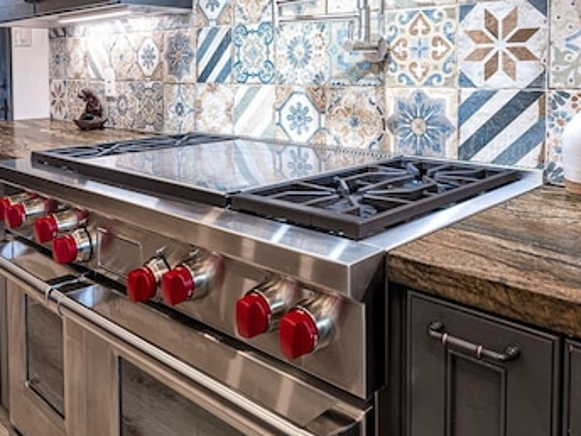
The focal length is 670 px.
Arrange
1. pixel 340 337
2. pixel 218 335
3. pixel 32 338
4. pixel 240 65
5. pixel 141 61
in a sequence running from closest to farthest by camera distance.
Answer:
pixel 340 337, pixel 218 335, pixel 32 338, pixel 240 65, pixel 141 61

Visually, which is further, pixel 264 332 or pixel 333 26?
pixel 333 26

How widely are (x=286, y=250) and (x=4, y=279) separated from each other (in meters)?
1.33

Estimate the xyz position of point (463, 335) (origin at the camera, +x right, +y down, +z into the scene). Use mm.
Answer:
(211, 143, 835)

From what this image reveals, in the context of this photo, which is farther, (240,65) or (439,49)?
(240,65)

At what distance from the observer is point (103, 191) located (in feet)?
4.51

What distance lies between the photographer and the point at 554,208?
117 cm

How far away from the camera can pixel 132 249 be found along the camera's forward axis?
133 cm

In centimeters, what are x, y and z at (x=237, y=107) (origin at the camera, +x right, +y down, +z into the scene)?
(-17, -35, 212)

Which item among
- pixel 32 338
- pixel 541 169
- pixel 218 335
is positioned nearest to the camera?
pixel 218 335

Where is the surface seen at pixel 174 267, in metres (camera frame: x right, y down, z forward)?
(-0.20, 0.08, 1.15)

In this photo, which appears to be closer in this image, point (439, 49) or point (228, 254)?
point (228, 254)

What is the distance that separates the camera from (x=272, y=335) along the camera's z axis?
1040mm

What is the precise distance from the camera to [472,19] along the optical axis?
4.93 ft

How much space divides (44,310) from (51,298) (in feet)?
0.80

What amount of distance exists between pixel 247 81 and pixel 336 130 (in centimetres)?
40

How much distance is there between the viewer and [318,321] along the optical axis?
0.93 m

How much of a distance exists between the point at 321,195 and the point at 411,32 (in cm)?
64

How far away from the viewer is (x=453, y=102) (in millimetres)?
1561

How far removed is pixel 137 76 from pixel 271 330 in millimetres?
1771

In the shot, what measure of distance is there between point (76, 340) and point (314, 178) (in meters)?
0.66

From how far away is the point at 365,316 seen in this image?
906 mm

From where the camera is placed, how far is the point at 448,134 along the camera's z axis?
1580 millimetres
